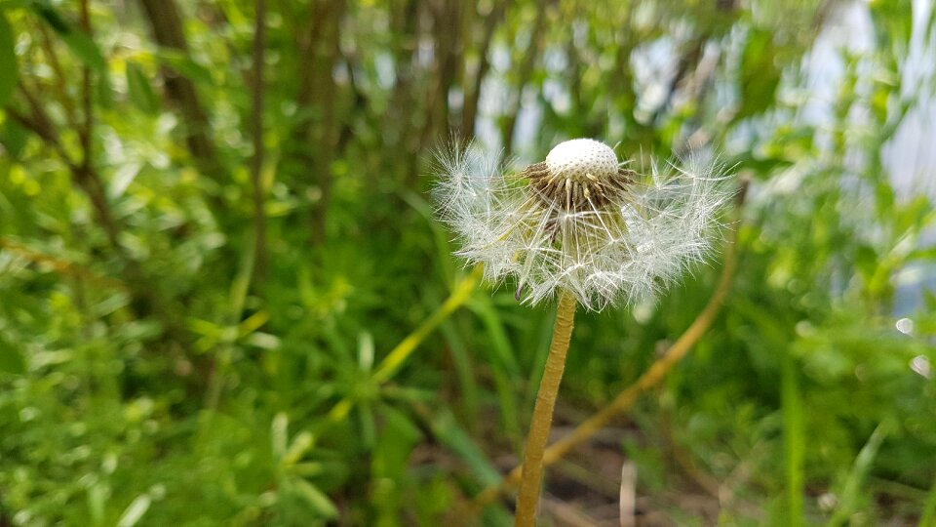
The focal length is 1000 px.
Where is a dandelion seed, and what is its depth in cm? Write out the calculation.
Location: (581, 221)
Endpoints: (438, 209), (719, 226)
Size in the image = √((719 - 438)² + (226 - 209)²) = 282 px
Physical size ≈ 4.1 cm
Depth = focal length × physical size / size in the image = 1000 × 4.1 / 282 = 14.5 cm
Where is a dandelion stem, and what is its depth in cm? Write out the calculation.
Location: (639, 385)
Endpoints: (471, 514), (744, 194)
Size in the image = √((744 - 471)² + (514 - 194)²) = 421 px
Physical size ≈ 8.5 cm
Depth = focal length × physical size / size in the image = 1000 × 8.5 / 421 = 20.2 cm
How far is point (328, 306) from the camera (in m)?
0.215
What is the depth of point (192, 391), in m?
0.232
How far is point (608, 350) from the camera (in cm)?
28.1
